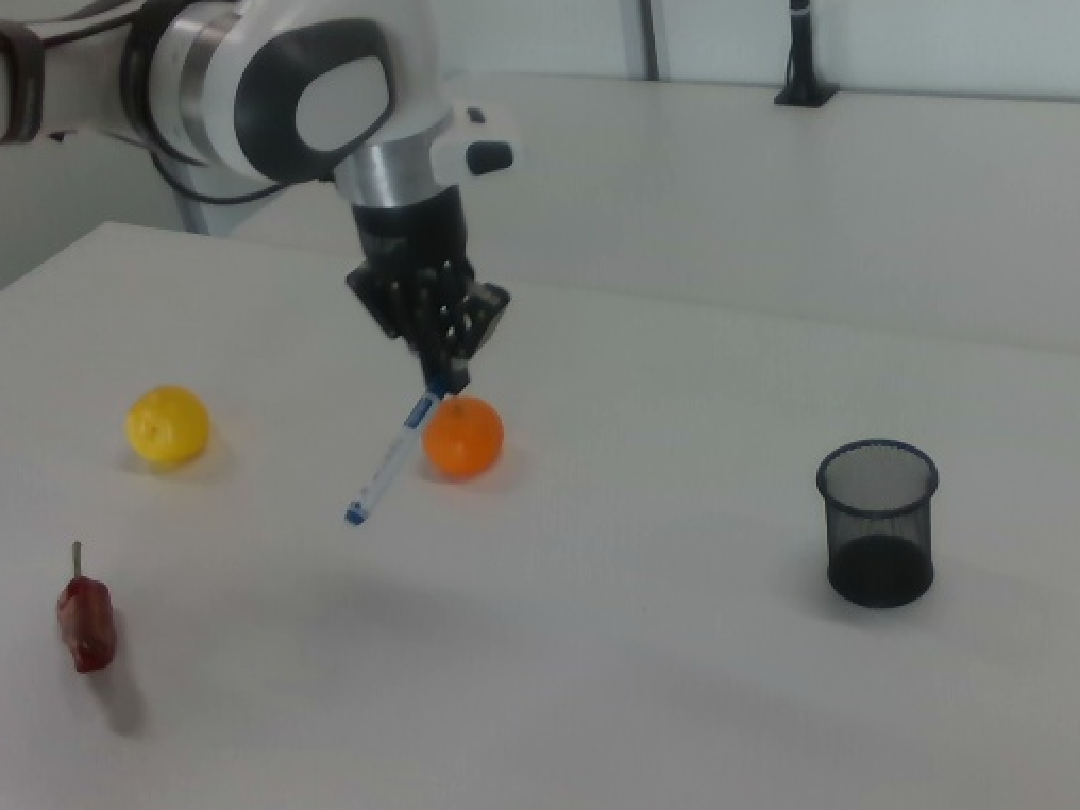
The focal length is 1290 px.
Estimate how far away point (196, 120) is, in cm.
73.1
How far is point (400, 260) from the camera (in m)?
0.877
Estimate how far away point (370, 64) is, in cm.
75.4
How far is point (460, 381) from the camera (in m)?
0.971
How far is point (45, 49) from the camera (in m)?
0.718
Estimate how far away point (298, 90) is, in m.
0.718
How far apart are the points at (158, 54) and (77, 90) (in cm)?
5.1
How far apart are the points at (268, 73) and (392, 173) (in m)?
0.133
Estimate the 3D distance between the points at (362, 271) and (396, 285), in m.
0.048
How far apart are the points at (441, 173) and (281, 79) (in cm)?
15.1
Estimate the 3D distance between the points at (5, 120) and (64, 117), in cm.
4.2
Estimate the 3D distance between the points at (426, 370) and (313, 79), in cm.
30.5
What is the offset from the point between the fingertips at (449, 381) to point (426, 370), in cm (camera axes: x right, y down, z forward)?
-1.6, -0.8, -1.3
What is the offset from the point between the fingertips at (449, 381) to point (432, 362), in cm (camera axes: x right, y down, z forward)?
-1.1, -1.5, -1.4
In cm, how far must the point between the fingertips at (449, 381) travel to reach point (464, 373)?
2.6
